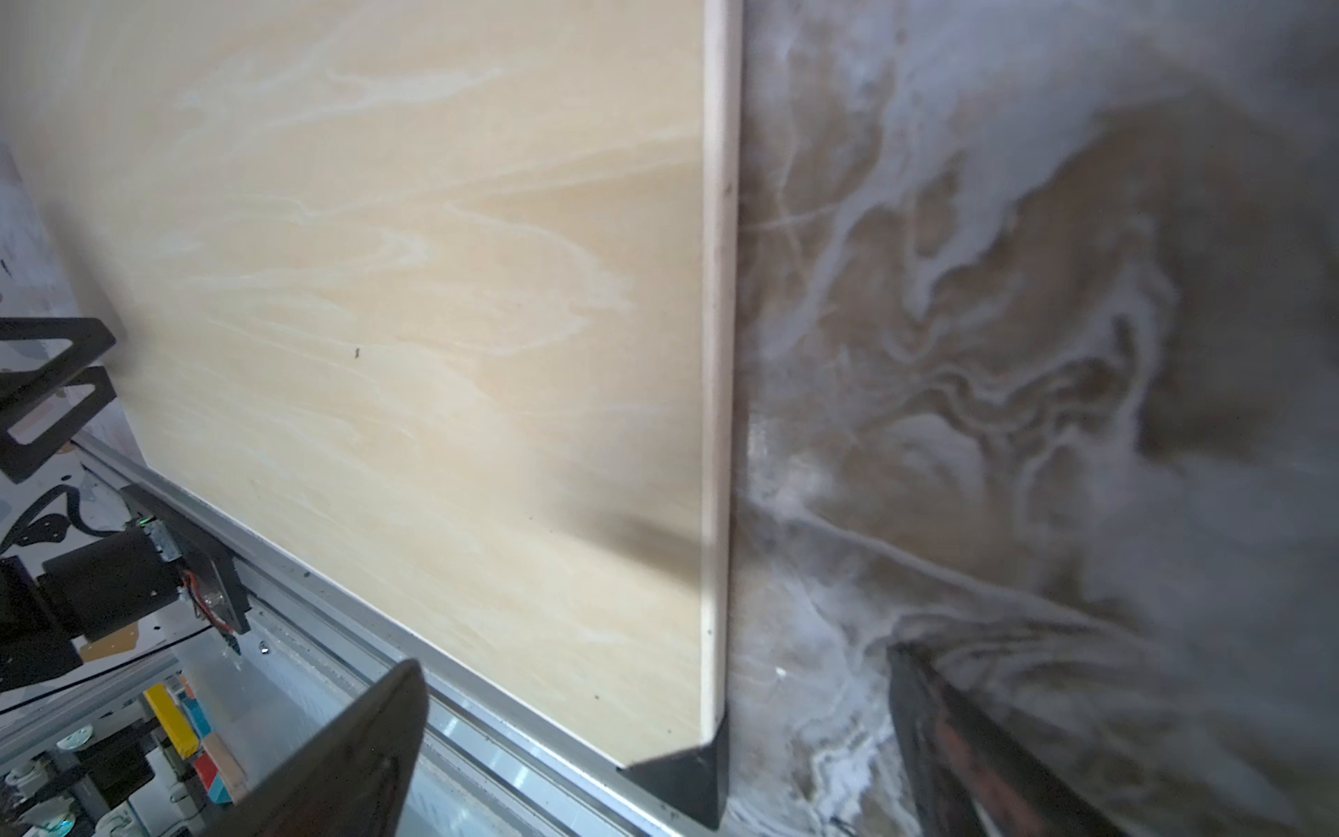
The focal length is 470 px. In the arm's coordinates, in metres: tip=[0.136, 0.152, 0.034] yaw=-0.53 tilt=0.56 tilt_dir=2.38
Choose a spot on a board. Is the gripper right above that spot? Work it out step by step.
Board: pixel (399, 291)
Going straight down, the gripper lands at: (710, 613)
Offset right in the image ≈ -0.092 m
Offset up in the image ≈ 0.066 m
Image right, in the arm's axes = (cos(yaw), sin(yaw)) = (cos(-0.53), sin(-0.53)) = (0.863, -0.506)
Image up, in the arm's axes = (-sin(yaw), cos(yaw)) = (0.506, 0.863)
Move = offset right × image right + offset up × image up = -0.092 × (0.863, -0.506) + 0.066 × (0.506, 0.863) = (-0.046, 0.104) m
Goal = tip + move = (0.136, 0.152) + (-0.046, 0.104) = (0.090, 0.256) m
Distance to move = √((-0.046)² + 0.104²) = 0.114 m
Lined up (within 0.02 m)? 0.114 ≥ 0.02, so no
